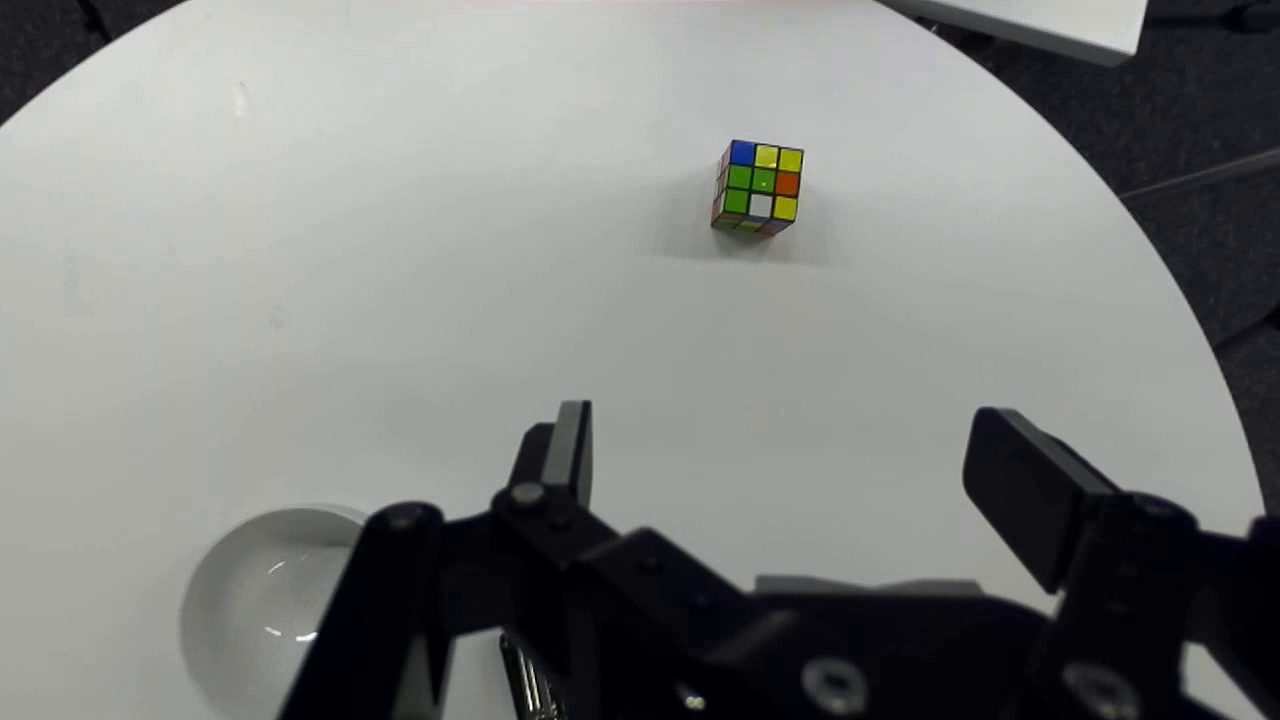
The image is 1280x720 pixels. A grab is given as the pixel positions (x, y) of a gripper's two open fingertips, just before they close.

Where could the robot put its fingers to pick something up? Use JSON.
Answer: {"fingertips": [[746, 248], [759, 136]]}

